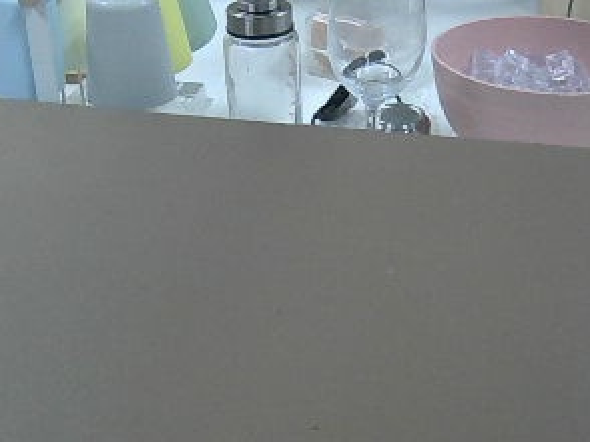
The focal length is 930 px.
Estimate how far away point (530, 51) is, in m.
0.88
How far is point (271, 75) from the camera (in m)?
0.71
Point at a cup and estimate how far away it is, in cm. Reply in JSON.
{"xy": [131, 69], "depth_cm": 74.6}
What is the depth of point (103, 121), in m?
0.69
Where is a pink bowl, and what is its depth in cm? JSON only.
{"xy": [482, 109], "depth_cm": 76.2}
